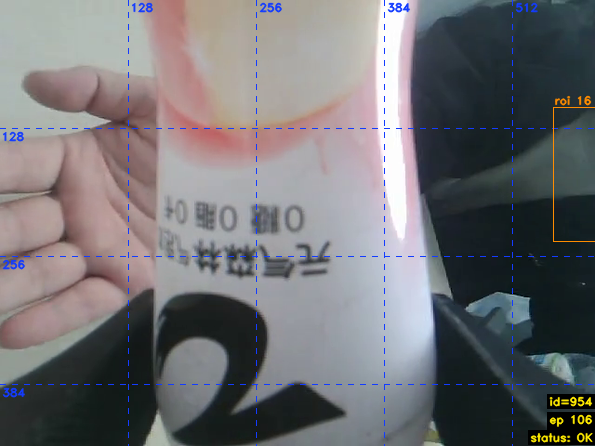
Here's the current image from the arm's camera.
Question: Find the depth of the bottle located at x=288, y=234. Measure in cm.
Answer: The camera is 7.5 cm from the bottle located at x=288, y=234.

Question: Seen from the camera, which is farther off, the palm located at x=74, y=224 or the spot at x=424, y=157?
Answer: The spot at x=424, y=157, it's more distant.

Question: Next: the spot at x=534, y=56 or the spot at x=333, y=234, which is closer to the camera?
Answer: The spot at x=333, y=234 is closer.

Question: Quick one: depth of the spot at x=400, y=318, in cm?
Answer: About 8.3 cm.

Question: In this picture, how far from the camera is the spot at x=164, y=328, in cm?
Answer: The camera is 8.6 cm from the spot at x=164, y=328.

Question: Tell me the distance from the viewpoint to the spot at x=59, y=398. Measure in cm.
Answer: Its depth is about 6.9 cm.

